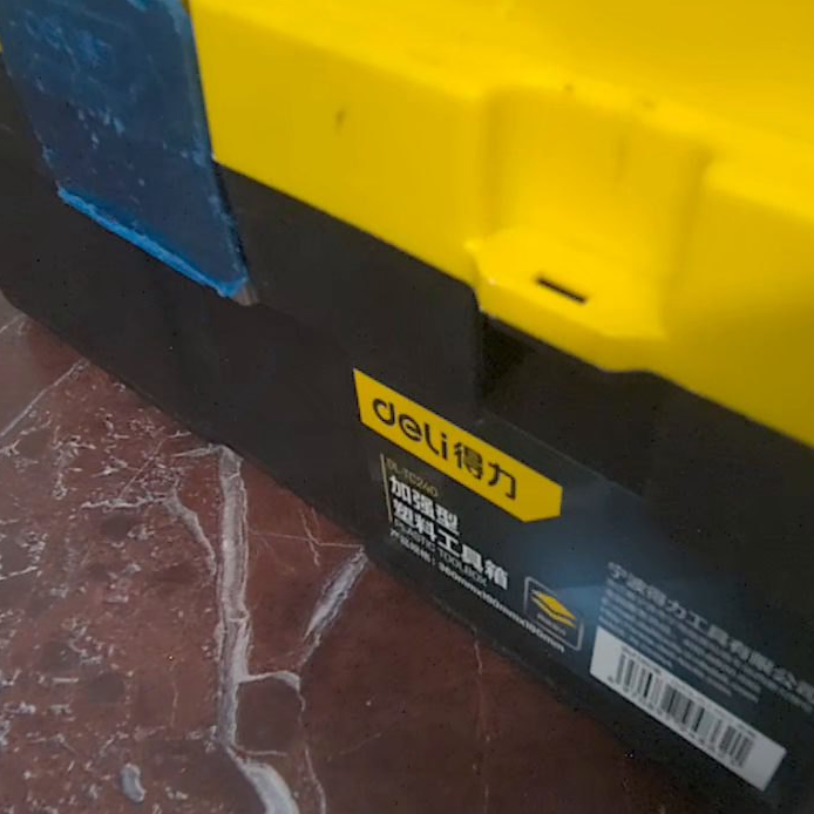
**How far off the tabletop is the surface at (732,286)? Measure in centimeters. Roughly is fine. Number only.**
14

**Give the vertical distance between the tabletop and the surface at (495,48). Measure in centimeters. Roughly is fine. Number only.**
16

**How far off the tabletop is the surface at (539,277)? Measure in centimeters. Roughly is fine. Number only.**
13

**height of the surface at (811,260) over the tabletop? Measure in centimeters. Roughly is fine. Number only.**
15

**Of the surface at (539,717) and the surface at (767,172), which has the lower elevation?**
surface at (539,717)

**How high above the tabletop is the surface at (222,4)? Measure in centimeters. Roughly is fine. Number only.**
15

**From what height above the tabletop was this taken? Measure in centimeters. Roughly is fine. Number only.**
20

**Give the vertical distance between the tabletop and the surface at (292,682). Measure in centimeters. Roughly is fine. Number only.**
0

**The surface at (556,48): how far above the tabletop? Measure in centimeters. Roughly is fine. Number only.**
16

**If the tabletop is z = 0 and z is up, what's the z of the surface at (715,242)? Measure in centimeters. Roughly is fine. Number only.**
15

